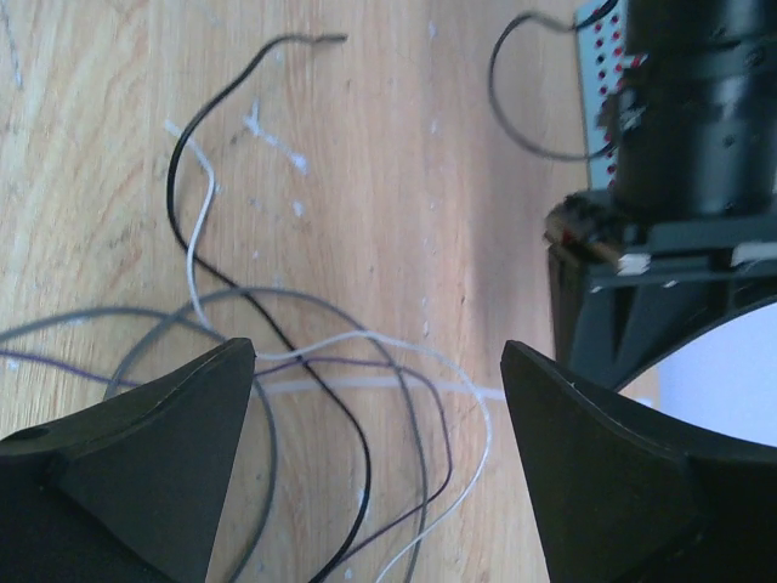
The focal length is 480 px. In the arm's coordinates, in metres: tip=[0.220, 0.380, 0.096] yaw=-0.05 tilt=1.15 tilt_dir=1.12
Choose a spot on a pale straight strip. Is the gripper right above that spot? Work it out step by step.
Pale straight strip: at (363, 383)
Where the gripper would land: (249, 353)
Offset right in the image ≈ 0.069 m
Offset up in the image ≈ -0.017 m
Image right, in the arm's axes = (cos(yaw), sin(yaw)) = (cos(-0.05), sin(-0.05)) = (0.999, -0.050)
Image up, in the arm's axes = (-sin(yaw), cos(yaw)) = (0.050, 0.999)
Move = offset right × image right + offset up × image up = 0.069 × (0.999, -0.050) + (-0.017) × (0.050, 0.999) = (0.068, -0.020) m
Goal = tip + move = (0.220, 0.380) + (0.068, -0.020) = (0.288, 0.360) m
Distance to move = √(0.068² + (-0.020)²) = 0.071 m
Lined up (within 0.02 m)? 0.071 ≥ 0.02, so no
